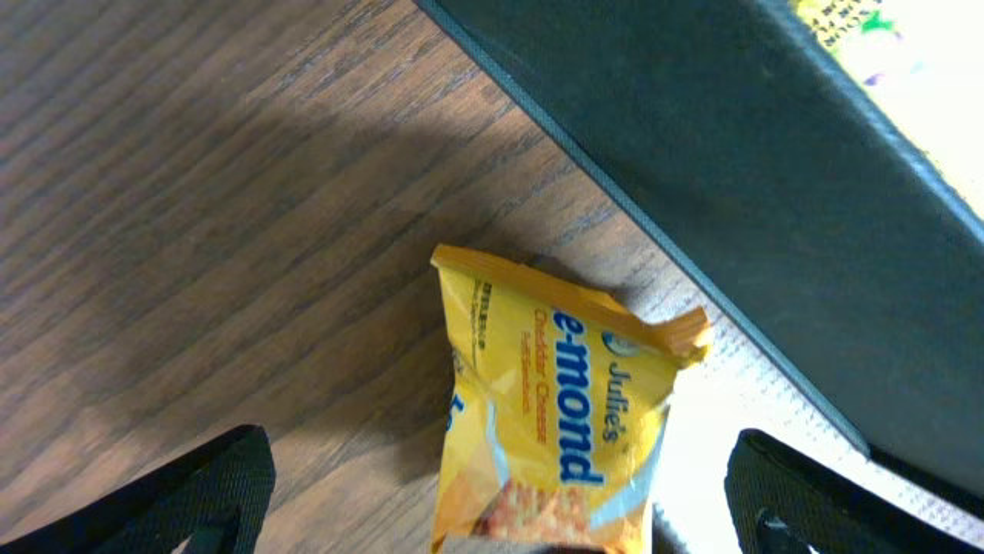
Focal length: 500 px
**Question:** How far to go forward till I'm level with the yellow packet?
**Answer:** About 0.8 cm.

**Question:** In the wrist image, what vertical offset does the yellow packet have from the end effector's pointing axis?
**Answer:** 1.4 cm up.

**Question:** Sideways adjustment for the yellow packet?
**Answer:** 1.4 cm to the right.

